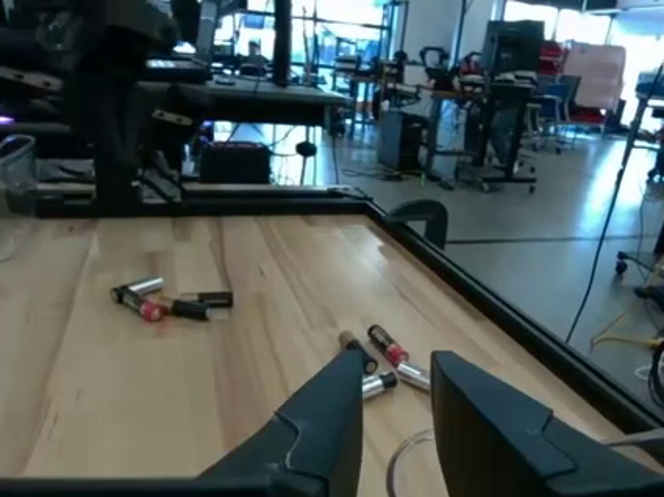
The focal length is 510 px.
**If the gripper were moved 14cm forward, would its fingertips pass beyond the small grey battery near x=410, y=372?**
Nope.

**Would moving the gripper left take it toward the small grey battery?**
Nope.

